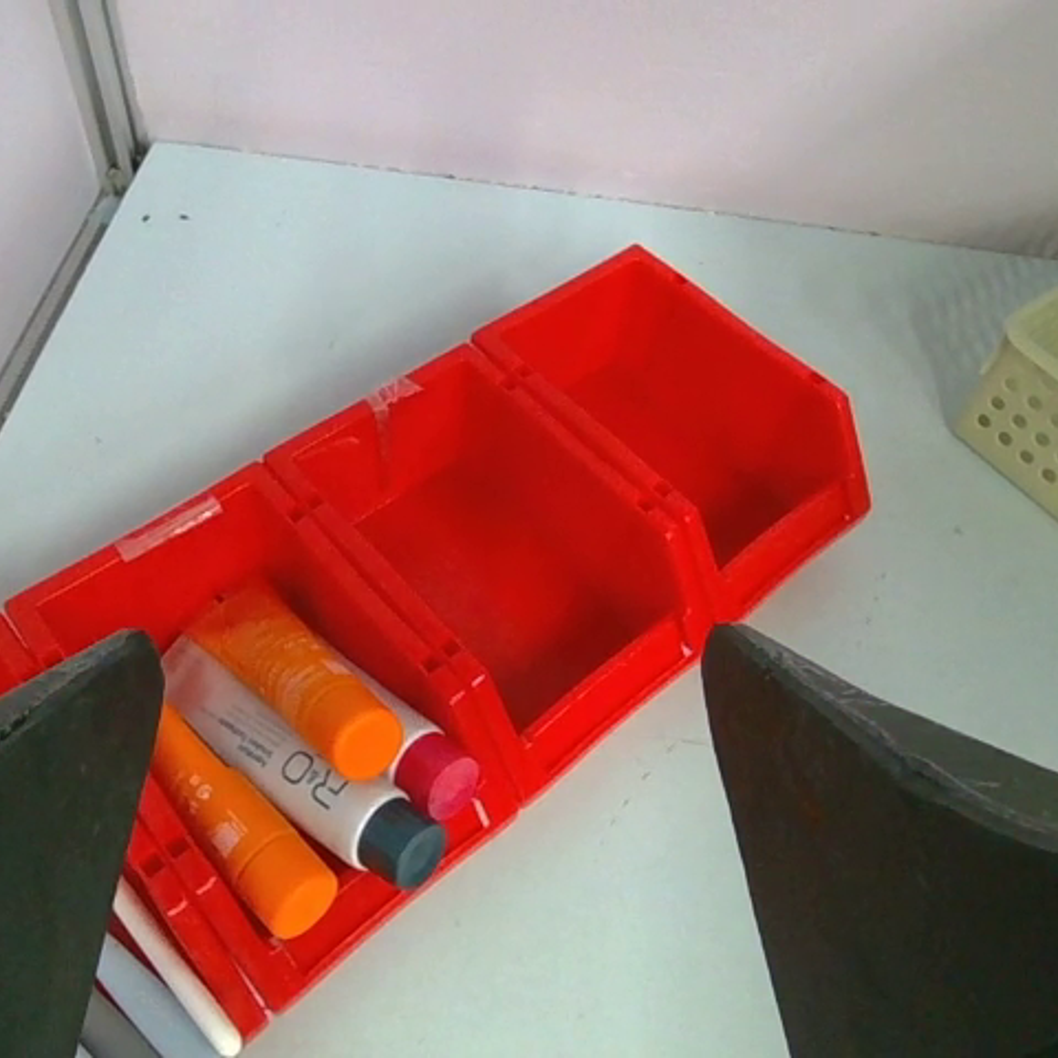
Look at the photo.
Before I do anything, I need to know how wide the orange tube located at [247, 629] is. [cm]
3.0 centimeters.
Tell me the distance from the viewpoint to the orange tube located at [247, 629]. [cm]
40.0 centimeters.
